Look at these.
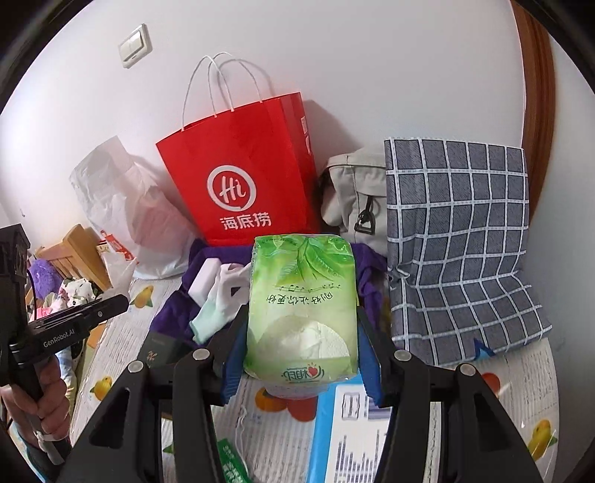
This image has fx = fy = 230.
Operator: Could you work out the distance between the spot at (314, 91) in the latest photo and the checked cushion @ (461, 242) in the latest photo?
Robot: A string stretched from the spot at (314, 91) in the latest photo to the checked cushion @ (461, 242) in the latest photo would measure 33.5 cm.
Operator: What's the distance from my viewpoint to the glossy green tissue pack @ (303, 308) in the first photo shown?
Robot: The camera is separated from the glossy green tissue pack @ (303, 308) in the first photo shown by 10.3 cm.
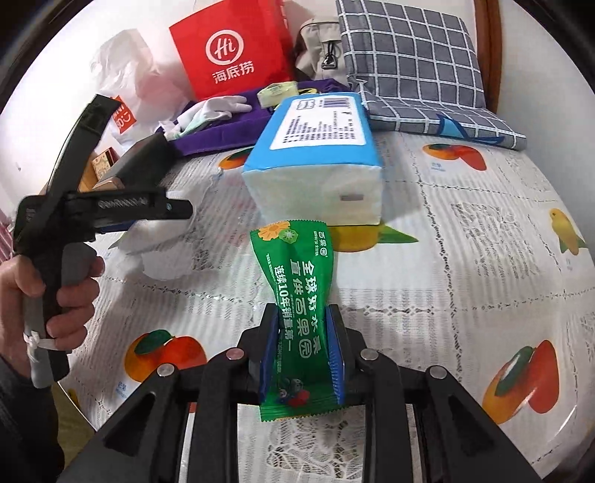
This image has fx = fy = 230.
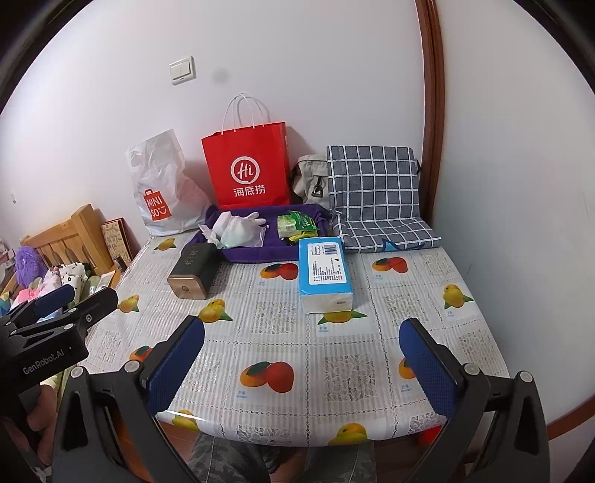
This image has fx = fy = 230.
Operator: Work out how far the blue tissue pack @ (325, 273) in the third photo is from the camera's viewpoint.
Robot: The camera sees the blue tissue pack @ (325, 273) in the third photo at a depth of 40.3 cm.
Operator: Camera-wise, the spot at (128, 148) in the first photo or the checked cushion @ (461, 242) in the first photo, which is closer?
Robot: Depth-wise, of the spot at (128, 148) in the first photo and the checked cushion @ (461, 242) in the first photo, the nearer is the checked cushion @ (461, 242) in the first photo.
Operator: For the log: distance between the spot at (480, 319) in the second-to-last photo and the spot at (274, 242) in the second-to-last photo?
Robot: The direct distance between the spot at (480, 319) in the second-to-last photo and the spot at (274, 242) in the second-to-last photo works out to 13.9 cm.
